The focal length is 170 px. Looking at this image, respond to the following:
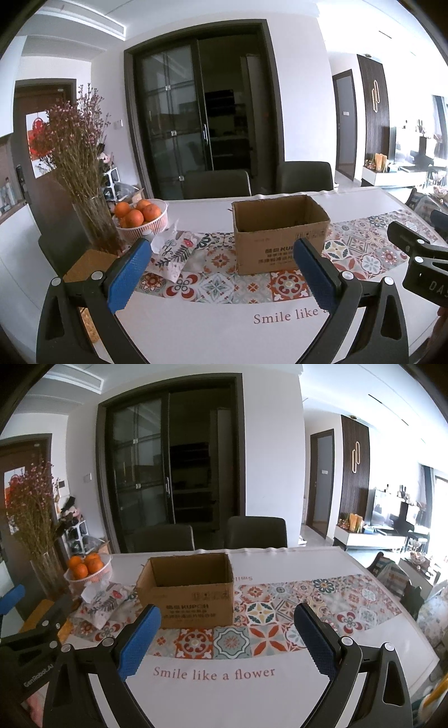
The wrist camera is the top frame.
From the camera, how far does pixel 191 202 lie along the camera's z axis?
0.878 meters

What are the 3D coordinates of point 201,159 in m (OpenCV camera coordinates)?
(-0.211, -0.321, 1.787)

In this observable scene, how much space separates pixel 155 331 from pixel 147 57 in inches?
87.36

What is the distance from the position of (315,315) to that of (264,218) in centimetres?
31.8

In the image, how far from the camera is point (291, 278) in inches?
14.93

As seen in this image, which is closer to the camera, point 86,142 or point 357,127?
point 86,142

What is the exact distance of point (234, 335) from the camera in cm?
26.0

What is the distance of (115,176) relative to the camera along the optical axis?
5.742 ft

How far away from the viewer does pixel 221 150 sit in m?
1.869

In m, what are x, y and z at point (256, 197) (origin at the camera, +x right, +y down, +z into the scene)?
(0.173, 0.035, 0.839)

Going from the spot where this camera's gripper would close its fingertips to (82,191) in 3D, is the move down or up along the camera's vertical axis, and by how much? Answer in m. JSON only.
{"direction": "up", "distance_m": 0.031}

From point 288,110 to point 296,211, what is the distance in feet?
4.146

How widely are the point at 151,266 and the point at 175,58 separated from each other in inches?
74.25

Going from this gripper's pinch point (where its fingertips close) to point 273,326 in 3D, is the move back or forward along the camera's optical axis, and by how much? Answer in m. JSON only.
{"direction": "forward", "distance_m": 0.135}

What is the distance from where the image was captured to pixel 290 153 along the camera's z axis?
60.96 inches

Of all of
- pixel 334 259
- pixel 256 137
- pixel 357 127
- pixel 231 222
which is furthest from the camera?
pixel 357 127

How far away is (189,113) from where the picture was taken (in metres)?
1.609

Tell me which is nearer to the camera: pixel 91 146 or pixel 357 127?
pixel 91 146

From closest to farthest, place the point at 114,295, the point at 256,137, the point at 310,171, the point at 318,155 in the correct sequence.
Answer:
1. the point at 114,295
2. the point at 310,171
3. the point at 318,155
4. the point at 256,137

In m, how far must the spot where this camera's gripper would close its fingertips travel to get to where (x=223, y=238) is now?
0.470

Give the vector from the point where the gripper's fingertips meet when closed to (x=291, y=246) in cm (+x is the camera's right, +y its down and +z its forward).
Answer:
(16.6, 9.8, 24.0)

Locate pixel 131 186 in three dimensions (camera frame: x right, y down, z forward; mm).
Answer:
(-1017, -50, 1745)

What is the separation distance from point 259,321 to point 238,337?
0.058m

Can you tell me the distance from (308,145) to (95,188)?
1.690m

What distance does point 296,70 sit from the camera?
4.007 ft

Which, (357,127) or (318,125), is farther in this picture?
(357,127)

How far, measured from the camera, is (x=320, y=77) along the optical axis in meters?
1.209
